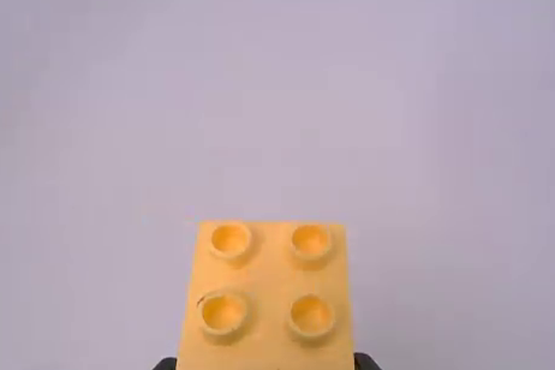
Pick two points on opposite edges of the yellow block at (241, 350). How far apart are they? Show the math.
Physical size ≈ 3.1 cm
Edges: (179, 349), (352, 354)
Size in the image = √((352 − 179)² + (354 − 349)²) = 173 px
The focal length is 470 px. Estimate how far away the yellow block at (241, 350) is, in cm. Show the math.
Depth = focal length × physical size ÷ size in the image = 470 × 3.1 ÷ 173 = 8.4 cm
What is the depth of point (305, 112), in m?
0.28
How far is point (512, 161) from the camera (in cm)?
23.2
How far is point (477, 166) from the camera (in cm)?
23.6
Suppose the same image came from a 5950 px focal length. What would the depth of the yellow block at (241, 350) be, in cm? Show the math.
Depth = focal length × physical size ÷ size in the image = 5950 × 3.1 ÷ 173 = 106.6 cm
